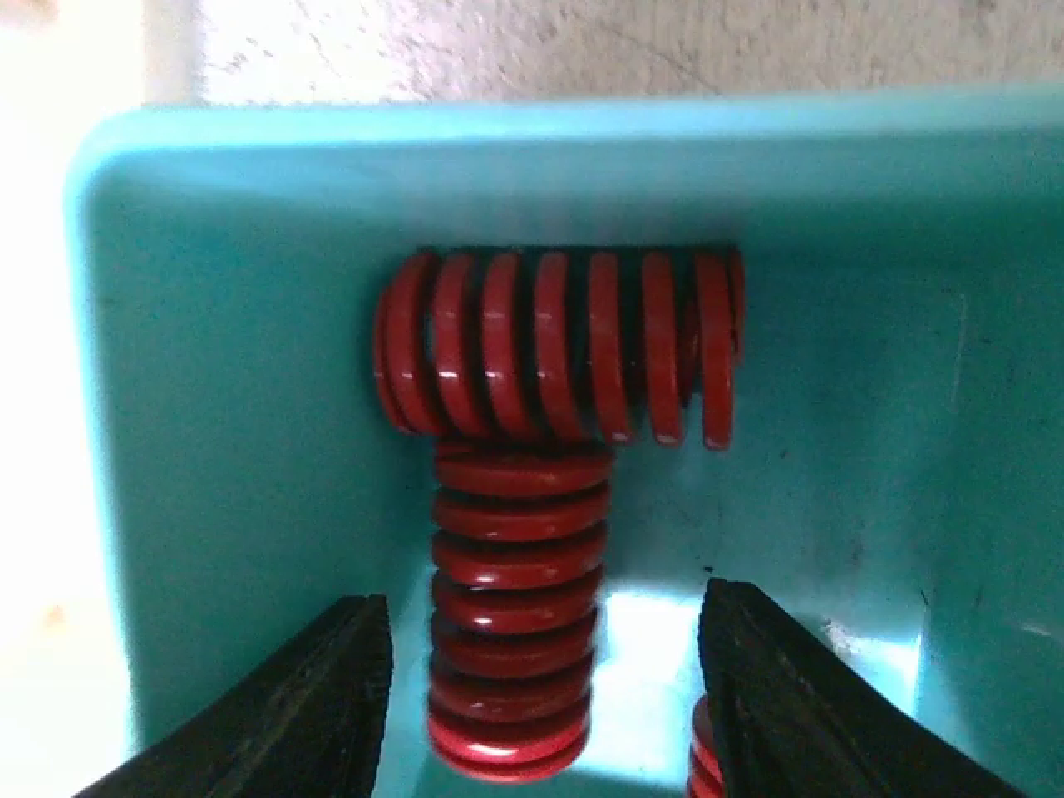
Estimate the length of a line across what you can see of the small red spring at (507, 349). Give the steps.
Physical size ≈ 5.6 cm
Edge pixels: (374, 349), (740, 349)
Apparent size = 740 - 374 = 366 px
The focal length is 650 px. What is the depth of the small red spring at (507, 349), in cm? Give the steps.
Depth = focal length × physical size / apparent size = 650 × 5.6 / 366 = 9.9 cm
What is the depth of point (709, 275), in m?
0.094
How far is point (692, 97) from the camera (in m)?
0.106
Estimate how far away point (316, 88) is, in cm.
11.9
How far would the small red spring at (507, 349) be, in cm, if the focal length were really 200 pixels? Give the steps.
Depth = focal length × physical size / apparent size = 200 × 5.6 / 366 = 3.1 cm
